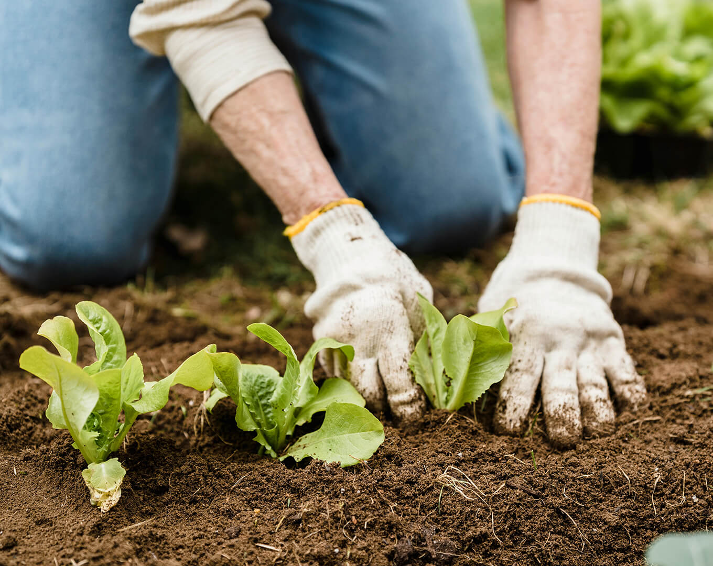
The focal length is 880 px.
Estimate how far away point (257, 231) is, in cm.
114.2
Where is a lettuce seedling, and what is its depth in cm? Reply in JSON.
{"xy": [101, 392], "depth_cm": 62.2}
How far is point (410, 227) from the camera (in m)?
1.089
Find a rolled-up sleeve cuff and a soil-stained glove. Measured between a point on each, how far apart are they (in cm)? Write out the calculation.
Rolled-up sleeve cuff: at (223, 58), depth ≈ 77.7 cm
Soil-stained glove: at (561, 326), depth ≈ 71.7 cm
Difference in the image plane ≈ 36.7 cm
Depth difference = 77.7 − 71.7 = 6.0 cm
Distance = √(difference in the image plane² + depth difference²) = √(36.7² + 6.0²) = 37.2 cm
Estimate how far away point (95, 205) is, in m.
0.956
